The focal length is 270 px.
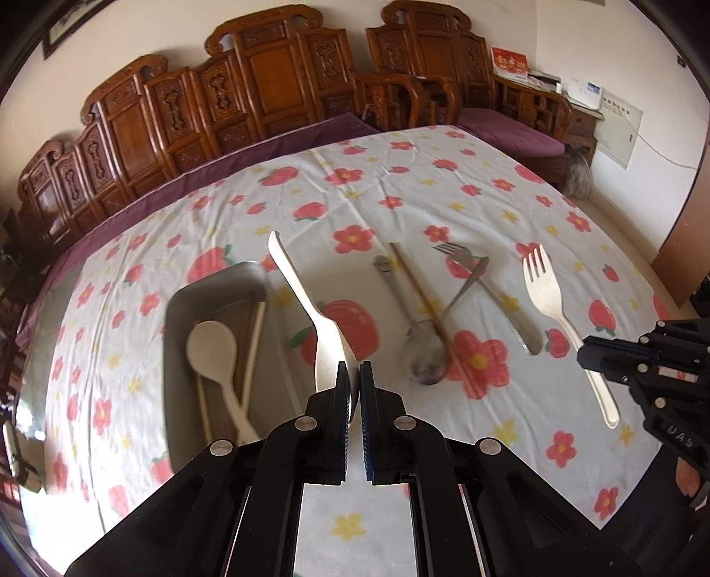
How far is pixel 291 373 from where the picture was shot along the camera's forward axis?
24.9 centimetres

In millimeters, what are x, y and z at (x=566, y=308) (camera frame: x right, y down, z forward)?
(250, 7, 252)

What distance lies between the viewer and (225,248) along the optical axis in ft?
1.226

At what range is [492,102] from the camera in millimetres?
1065

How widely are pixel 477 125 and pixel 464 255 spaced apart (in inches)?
34.73

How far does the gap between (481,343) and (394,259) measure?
14.1 cm

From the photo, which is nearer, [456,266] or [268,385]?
[268,385]

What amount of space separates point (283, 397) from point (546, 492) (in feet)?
0.742

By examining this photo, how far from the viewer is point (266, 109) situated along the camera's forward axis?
918 mm

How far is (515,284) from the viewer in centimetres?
28.0

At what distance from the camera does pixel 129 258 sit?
1.366ft

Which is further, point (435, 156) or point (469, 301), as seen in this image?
point (435, 156)

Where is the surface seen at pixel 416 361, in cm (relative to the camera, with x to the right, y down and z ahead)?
(5.7, 5.4, 24.2)

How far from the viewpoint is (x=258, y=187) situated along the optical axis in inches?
18.75

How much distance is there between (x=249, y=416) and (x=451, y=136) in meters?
0.700

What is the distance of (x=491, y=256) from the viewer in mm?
309

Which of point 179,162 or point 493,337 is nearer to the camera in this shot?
point 493,337
